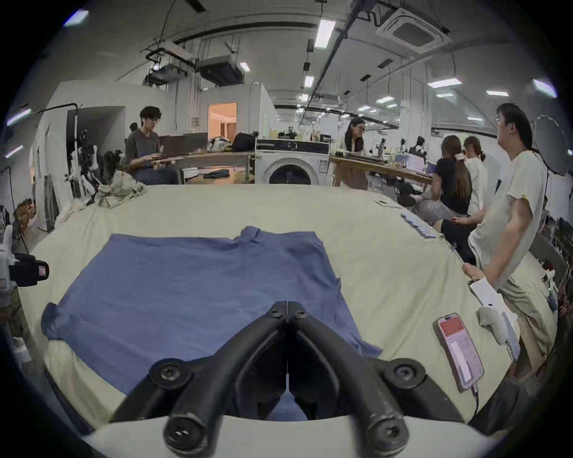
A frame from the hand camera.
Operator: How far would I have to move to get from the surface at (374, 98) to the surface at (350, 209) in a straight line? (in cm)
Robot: approx. 854.0 cm
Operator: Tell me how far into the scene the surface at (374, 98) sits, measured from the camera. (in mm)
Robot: approx. 5553 mm
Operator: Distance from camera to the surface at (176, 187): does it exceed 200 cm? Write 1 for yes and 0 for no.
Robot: 0
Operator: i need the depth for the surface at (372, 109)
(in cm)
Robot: approx. 582.5 cm
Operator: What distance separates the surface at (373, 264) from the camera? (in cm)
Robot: approx. 35.8 cm
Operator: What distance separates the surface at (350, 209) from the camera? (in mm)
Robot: approx. 659 mm
